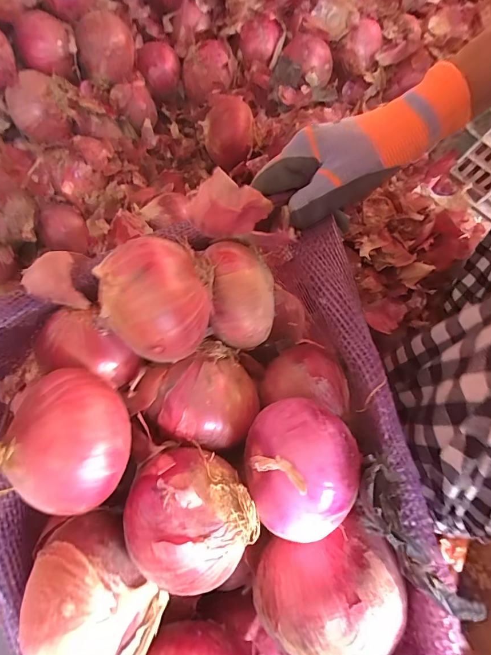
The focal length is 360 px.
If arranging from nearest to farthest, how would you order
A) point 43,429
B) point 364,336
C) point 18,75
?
point 43,429 < point 364,336 < point 18,75

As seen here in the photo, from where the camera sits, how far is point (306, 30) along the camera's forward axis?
21.85 inches

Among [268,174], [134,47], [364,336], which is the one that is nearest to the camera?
[364,336]

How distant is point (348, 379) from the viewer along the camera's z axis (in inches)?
10.65

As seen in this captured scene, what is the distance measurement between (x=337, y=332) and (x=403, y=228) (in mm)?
344

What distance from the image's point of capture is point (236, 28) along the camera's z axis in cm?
54.2

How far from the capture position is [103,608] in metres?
0.174

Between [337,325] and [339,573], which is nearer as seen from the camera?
[339,573]

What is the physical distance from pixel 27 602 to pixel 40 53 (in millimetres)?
572

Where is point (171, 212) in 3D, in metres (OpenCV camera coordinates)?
(-0.098, -0.150, 0.474)

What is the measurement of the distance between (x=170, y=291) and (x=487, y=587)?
410mm

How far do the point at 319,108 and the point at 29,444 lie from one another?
59.6cm

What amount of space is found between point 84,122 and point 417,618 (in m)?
0.613

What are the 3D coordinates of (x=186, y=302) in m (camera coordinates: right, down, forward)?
(-0.034, -0.014, 0.206)

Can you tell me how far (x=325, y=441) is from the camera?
0.200 meters

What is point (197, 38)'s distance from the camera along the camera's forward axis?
0.521m

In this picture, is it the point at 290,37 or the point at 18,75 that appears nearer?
the point at 18,75

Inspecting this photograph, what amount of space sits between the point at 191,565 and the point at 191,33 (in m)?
0.664

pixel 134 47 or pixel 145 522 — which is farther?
pixel 134 47

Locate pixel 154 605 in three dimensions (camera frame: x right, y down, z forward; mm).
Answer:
(-54, 163, 206)

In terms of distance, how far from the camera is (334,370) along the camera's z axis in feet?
0.882

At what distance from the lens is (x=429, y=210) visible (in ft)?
1.813

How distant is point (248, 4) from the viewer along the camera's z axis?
537 mm
